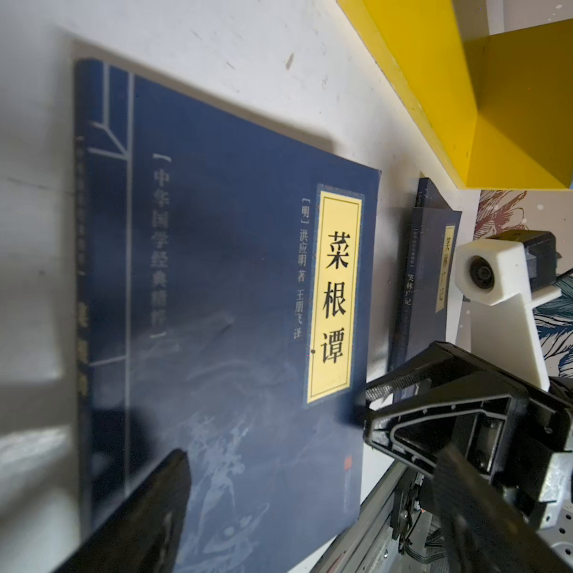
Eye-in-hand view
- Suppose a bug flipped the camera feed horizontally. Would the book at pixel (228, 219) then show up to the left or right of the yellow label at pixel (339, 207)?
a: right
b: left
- a
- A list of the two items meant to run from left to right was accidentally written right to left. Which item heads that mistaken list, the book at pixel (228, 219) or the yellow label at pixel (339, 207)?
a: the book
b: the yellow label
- b
